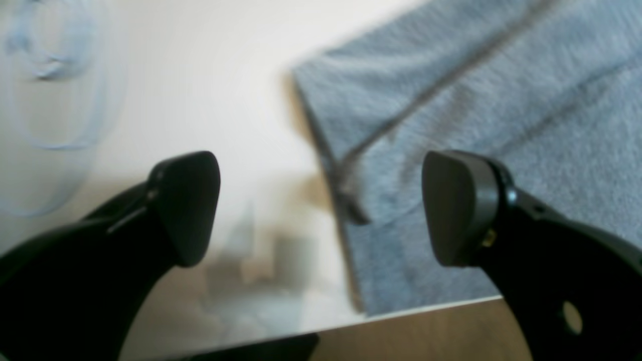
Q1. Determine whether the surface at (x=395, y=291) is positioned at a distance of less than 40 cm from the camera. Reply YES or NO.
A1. YES

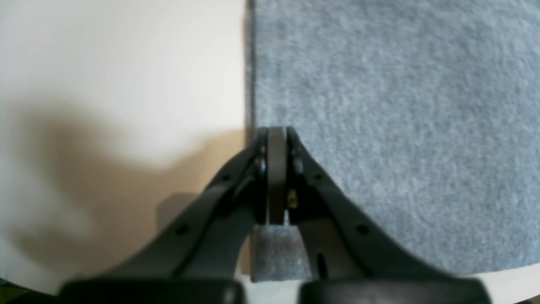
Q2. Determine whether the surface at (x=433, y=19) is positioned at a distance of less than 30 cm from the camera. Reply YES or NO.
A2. YES

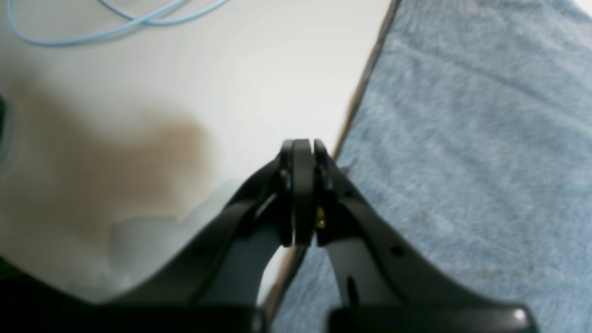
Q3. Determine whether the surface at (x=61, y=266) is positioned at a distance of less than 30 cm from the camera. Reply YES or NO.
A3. YES

